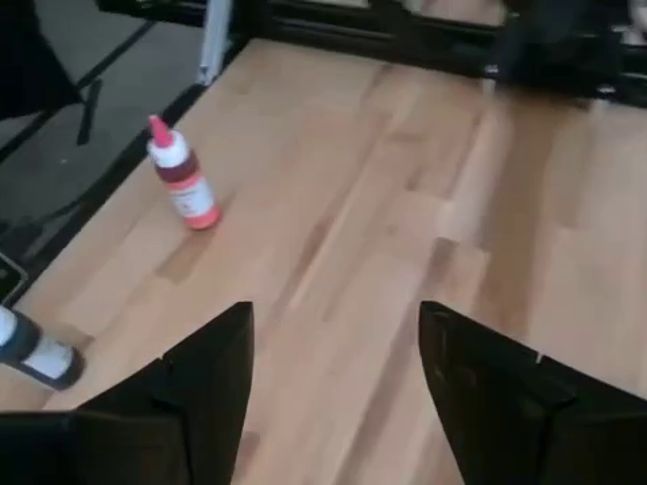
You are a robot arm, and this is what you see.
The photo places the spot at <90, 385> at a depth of 12.7 in.
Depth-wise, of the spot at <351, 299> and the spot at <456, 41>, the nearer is the spot at <351, 299>.
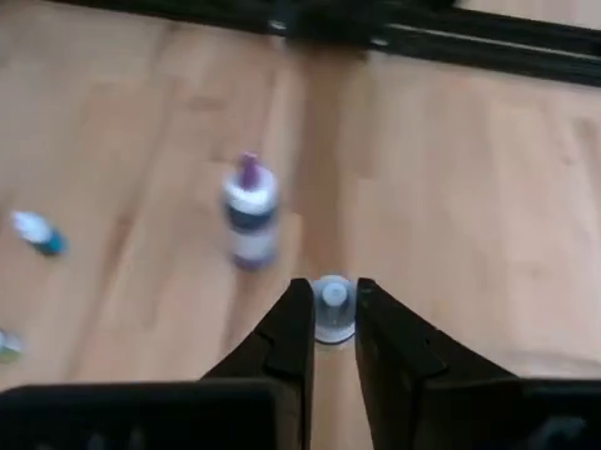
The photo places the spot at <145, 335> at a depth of 11.1 in.
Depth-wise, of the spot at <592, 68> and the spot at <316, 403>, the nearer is the spot at <316, 403>.
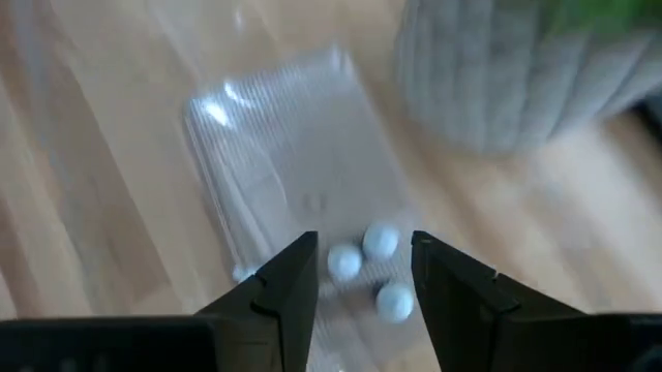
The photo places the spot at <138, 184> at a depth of 8.6 in.
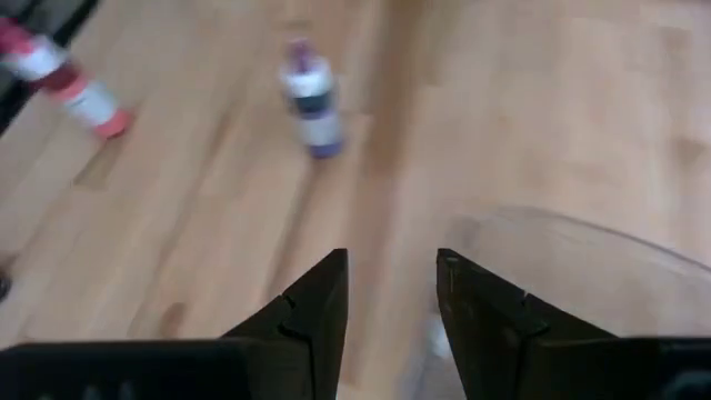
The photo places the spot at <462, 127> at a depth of 13.2 in.
